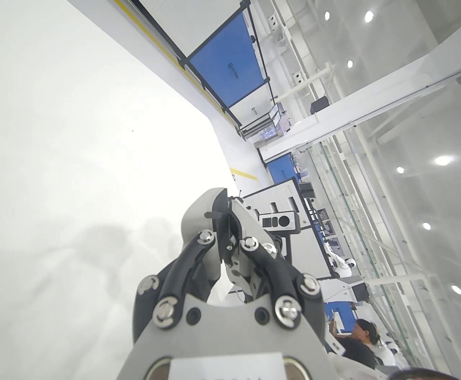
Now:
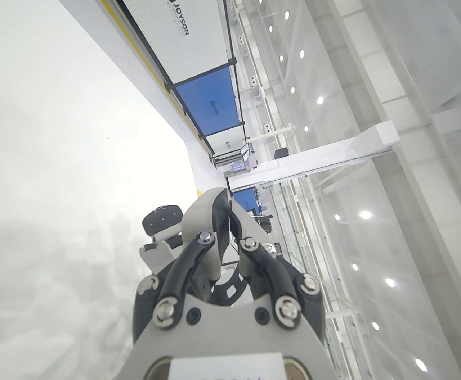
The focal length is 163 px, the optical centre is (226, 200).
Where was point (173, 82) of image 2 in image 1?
[186, 55]
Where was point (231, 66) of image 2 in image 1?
[244, 11]
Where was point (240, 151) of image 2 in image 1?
[268, 115]
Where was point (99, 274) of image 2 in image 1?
[152, 266]
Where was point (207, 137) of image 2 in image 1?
[231, 108]
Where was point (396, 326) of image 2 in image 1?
out of view
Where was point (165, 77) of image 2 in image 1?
[177, 53]
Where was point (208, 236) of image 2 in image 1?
moved
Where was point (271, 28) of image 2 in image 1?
out of view
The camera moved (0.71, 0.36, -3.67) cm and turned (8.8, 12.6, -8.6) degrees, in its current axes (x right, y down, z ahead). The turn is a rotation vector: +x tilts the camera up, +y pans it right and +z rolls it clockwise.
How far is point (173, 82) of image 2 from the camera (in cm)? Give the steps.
In image 1: (186, 55)
Lens distortion: small
With the camera's turn undone = (186, 55) rotated by (-8.8, -12.6, 8.6) degrees = (173, 81)
Shift in y = 81 - 82 = -1 px, too small to triangulate
Estimated depth ~ 204.9 cm
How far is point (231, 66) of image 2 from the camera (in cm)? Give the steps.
In image 1: (244, 11)
Lens distortion: too large to triangulate
Estimated depth ~ 206.3 cm
